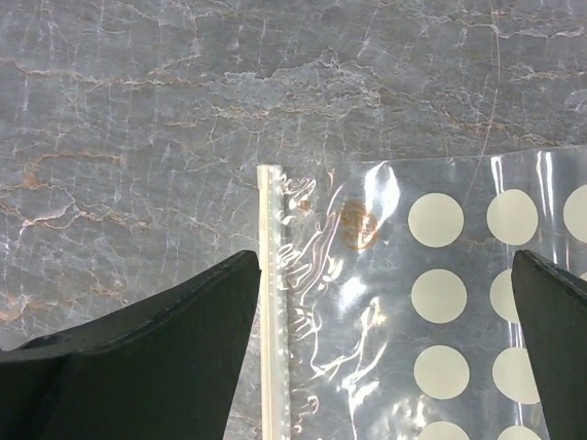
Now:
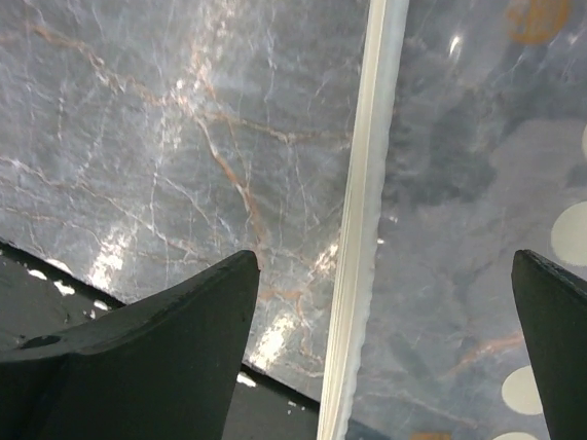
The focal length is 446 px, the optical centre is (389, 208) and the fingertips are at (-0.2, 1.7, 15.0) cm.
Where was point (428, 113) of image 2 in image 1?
[309, 302]
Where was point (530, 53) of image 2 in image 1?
[363, 255]
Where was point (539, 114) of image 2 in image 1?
[378, 290]
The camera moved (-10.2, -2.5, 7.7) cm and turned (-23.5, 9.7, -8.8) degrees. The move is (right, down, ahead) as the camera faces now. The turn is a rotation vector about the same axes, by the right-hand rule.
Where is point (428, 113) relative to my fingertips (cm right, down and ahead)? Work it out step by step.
In image 1: (309, 302)
Lens distortion: small
Corrected for the turn = (309, 302) rotated by (23.5, -9.7, 8.8) degrees = (227, 96)
Parallax in x = 227 − 428 = -201 px
Pixels from centre = 227 − 389 = -162 px
Depth = (focal length × move right − pixels from centre × move ahead) ÷ parallax = (446 × (-10.2) − (-162) × 7.7) ÷ (-201) = (-4549.2 − (-1247.4)) ÷ (-201) = -3301.8 ÷ (-201) = 16.4 cm
Right of the camera = (x − centre x) × depth ÷ focal length = (428 − 389) × 16.4 ÷ 446 = 1.4 cm
Down from the camera = (y − centre y) × depth ÷ focal length = (113 − 208) × 16.4 ÷ 446 = -3.5 cm
From the fingertips = (right, down, depth) − fingertips = (1.4, -3.5, 16.4) − (-0.2, 1.7, 15.0) = (1.6, -5.2, 1.4) cm
Is that point where the fingertips would close? no
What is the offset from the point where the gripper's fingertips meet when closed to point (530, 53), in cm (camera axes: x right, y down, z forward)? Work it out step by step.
In image 1: (363, 255)
Lens distortion: small
Corrected for the turn = (363, 255) rotated by (23.5, -9.7, 8.8) degrees = (289, 55)
Parallax in x = 289 − 530 = -241 px
Pixels from centre = 289 − 389 = -100 px
Depth = (focal length × move right − pixels from centre × move ahead) ÷ parallax = (446 × (-10.2) − (-100) × 7.7) ÷ (-241) = (-4549.2 − (-770)) ÷ (-241) = -3779.2 ÷ (-241) = 15.7 cm
Right of the camera = (x − centre x) × depth ÷ focal length = (530 − 389) × 15.7 ÷ 446 = 5.0 cm
Down from the camera = (y − centre y) × depth ÷ focal length = (53 − 208) × 15.7 ÷ 446 = -5.5 cm
From the fingertips = (right, down, depth) − fingertips = (5.0, -5.5, 15.7) − (-0.2, 1.7, 15.0) = (5.2, -7.2, 0.7) cm
Is that point where the fingertips would close? no
